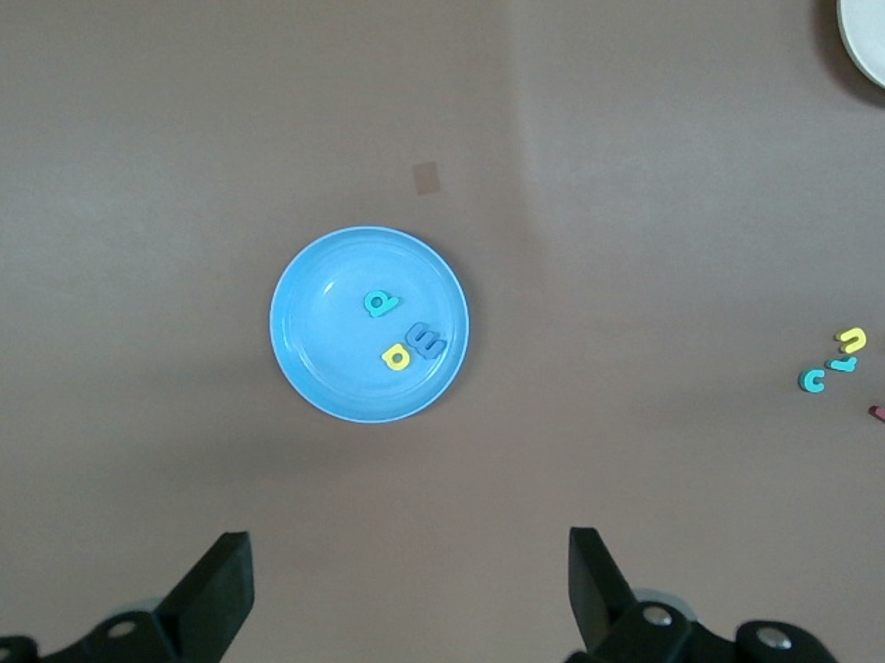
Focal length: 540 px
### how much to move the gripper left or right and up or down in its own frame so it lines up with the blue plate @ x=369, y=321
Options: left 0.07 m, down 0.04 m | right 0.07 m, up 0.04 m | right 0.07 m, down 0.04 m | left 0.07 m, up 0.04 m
left 0.07 m, up 0.04 m

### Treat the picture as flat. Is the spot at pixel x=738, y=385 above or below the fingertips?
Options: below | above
above

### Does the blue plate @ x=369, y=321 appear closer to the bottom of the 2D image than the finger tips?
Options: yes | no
no

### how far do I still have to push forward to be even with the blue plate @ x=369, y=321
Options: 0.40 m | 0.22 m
0.40 m

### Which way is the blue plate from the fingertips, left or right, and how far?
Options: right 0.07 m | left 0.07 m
left 0.07 m

